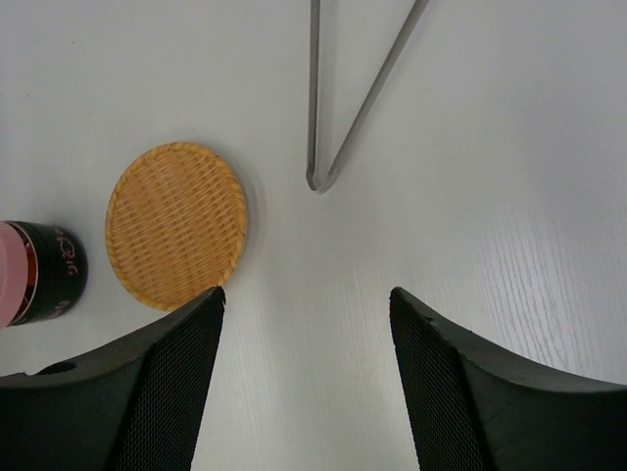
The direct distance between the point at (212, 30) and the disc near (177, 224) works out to 21.9 centimeters.
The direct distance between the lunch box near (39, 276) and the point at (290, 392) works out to 29.0 centimeters.
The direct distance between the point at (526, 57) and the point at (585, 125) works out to 7.5 centimeters.
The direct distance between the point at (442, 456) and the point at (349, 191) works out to 29.2 centimeters.
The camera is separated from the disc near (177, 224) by 41.4 centimeters.
